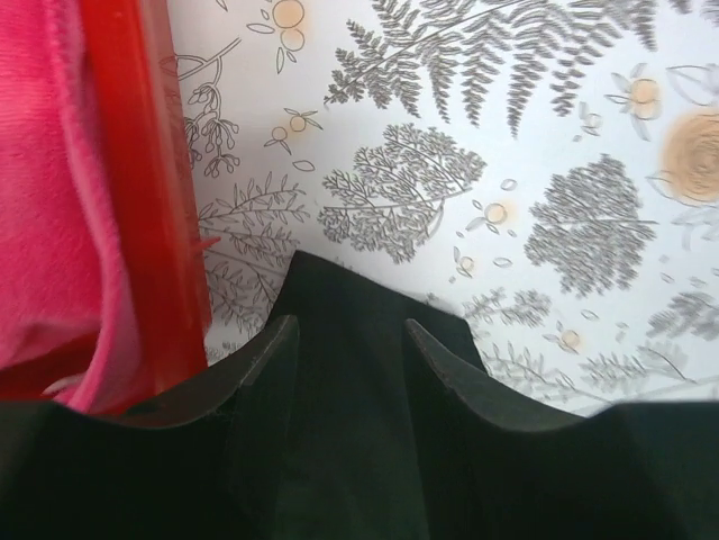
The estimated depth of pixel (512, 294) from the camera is 8.1 inches.
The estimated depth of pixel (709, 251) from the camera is 8.0 inches.
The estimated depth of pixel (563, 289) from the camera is 8.1 inches.
